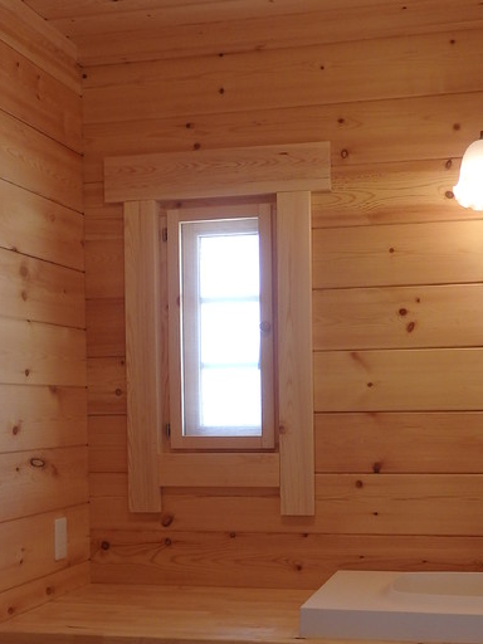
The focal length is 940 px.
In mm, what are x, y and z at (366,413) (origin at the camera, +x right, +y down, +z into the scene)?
(365, 266, 2729)

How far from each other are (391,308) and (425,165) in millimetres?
421

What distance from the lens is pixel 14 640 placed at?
2.35 meters

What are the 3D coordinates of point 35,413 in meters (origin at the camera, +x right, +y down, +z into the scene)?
(-0.58, 0.26, 2.68)

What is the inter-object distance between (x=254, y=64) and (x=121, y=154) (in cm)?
49

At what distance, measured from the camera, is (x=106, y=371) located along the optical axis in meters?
2.98

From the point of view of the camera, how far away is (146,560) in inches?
114

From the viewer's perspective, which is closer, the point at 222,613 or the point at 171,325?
the point at 222,613

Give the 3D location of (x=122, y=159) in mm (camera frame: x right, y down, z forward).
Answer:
(-360, -492, 2985)

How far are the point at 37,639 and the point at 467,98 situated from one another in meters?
1.88

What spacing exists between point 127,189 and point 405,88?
88 centimetres

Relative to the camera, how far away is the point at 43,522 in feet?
8.76

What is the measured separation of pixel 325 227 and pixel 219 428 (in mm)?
683

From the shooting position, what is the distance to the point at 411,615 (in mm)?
2145

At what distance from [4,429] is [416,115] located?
1.45 meters

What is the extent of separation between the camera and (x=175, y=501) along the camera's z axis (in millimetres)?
2881

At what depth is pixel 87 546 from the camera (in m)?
2.93

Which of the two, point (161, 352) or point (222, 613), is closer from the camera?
point (222, 613)

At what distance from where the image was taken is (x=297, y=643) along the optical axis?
2.17 metres

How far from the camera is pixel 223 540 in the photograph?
282 centimetres
